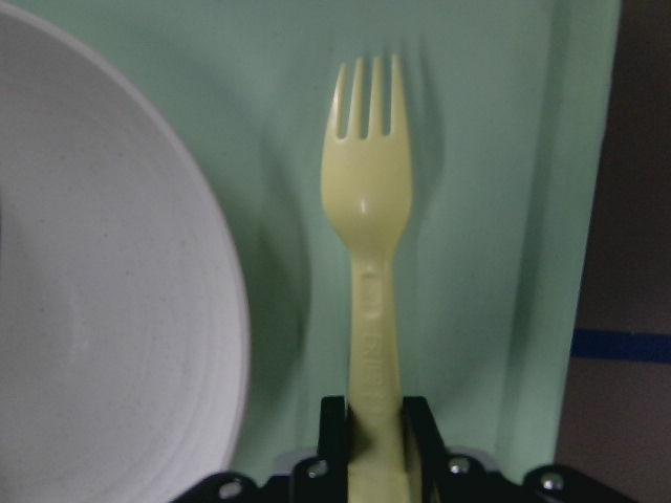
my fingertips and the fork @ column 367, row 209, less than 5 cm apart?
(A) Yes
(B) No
B
